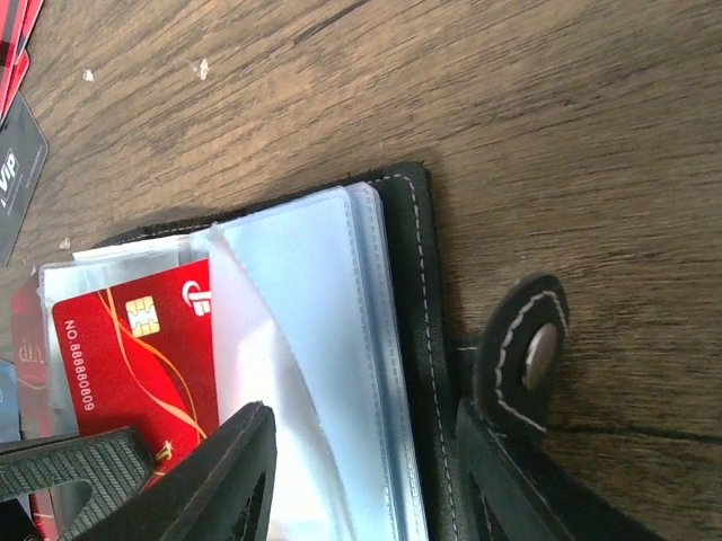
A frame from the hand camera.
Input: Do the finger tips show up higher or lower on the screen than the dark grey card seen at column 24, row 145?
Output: The finger tips are lower in the photo.
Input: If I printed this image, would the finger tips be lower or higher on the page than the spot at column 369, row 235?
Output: The finger tips are lower in the image.
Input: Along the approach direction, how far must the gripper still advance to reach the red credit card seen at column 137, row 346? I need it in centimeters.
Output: I'd say 3.2 cm.
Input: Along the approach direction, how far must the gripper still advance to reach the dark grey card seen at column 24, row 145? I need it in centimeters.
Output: I'd say 15.1 cm.
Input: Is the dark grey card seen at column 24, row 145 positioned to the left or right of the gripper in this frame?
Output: The answer is left.
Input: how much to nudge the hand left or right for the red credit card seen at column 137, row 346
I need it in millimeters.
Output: Probably 66 mm left.
